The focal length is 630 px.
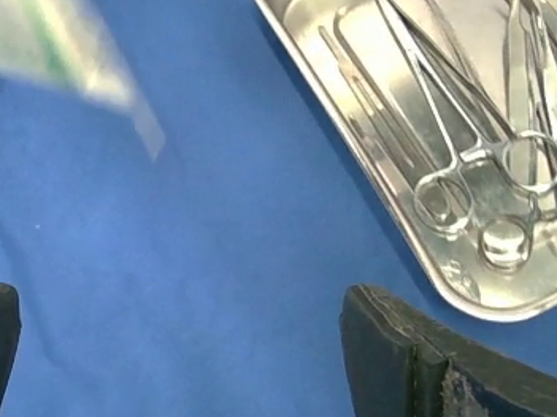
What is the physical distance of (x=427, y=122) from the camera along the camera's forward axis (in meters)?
0.338

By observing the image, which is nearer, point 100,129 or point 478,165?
point 478,165

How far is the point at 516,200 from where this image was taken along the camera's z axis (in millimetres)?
315

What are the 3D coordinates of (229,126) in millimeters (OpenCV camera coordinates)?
(-29, -48, 365)

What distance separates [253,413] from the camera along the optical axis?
0.307 meters

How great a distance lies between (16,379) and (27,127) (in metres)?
0.164

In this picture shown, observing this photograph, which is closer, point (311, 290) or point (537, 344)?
point (537, 344)

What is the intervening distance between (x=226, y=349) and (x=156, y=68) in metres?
0.183

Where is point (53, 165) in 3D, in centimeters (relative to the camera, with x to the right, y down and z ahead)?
(-14.4, -2.7, 38.5)

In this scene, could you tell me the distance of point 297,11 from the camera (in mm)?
380

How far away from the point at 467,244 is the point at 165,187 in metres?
0.167

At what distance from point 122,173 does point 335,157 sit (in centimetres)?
12.8

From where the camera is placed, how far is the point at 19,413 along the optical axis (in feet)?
1.100

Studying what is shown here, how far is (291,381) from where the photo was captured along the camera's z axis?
0.308 metres

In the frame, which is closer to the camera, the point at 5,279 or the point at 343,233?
the point at 343,233

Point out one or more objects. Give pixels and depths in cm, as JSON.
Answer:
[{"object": "clamps", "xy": [465, 156], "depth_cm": 32.6}]

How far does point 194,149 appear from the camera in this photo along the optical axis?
0.365 metres

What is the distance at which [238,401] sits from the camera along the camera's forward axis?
0.311 metres
